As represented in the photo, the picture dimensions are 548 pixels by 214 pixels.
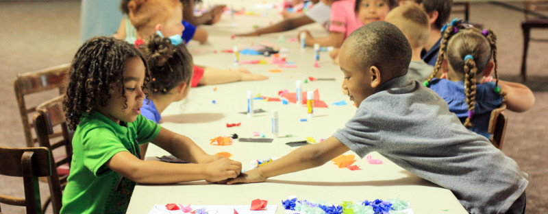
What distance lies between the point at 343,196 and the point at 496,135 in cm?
94

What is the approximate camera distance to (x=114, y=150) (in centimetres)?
163

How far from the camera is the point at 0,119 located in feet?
17.1

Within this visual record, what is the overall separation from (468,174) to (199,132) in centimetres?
106

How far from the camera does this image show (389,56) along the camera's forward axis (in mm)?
1629

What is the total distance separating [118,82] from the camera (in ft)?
5.56

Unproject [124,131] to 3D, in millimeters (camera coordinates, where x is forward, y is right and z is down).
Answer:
(1789, -480, 78)

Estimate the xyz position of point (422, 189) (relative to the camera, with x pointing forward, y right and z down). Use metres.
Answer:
(1.60, 0.43, 0.24)

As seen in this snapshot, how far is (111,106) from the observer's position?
1716 millimetres

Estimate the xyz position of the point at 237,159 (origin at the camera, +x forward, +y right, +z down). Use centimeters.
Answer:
(189, -12, 18)

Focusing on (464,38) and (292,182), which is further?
(464,38)

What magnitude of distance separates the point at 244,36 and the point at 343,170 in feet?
9.60

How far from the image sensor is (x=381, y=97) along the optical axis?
1609 millimetres

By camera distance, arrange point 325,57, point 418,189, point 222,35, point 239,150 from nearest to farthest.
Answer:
point 418,189, point 239,150, point 325,57, point 222,35

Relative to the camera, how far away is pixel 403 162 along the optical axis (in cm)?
166

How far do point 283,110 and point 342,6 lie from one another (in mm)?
1764

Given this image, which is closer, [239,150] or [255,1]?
[239,150]

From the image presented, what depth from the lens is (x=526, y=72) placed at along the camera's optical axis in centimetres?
633

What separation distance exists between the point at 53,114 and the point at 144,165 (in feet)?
3.15

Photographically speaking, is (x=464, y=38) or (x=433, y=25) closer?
(x=464, y=38)

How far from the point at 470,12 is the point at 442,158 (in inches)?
391

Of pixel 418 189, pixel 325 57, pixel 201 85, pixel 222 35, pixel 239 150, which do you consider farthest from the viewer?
pixel 222 35

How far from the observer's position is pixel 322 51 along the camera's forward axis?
3.95 m
